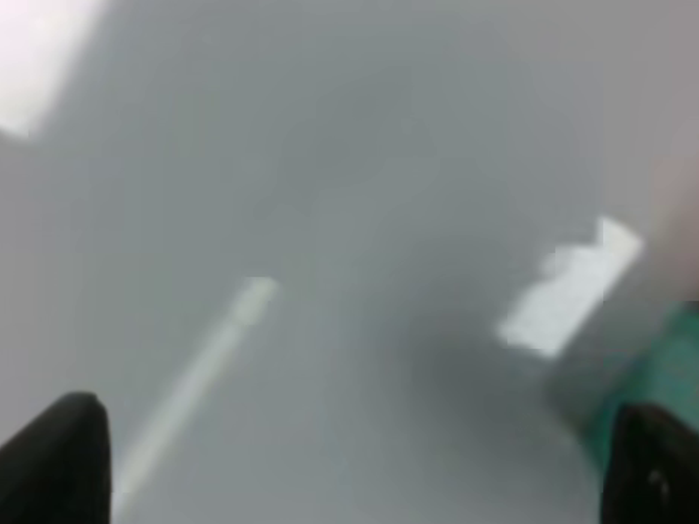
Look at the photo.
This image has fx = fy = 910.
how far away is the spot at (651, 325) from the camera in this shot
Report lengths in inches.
Roughly 9.2 in.
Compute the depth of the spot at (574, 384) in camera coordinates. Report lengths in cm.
Estimated at 23.8 cm.
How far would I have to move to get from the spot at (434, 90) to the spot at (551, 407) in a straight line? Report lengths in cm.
I get 8.7 cm.
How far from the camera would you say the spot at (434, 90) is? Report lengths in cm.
Estimated at 22.0 cm.
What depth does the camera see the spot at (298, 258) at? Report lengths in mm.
229 mm, roughly.
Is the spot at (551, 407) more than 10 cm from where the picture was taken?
yes
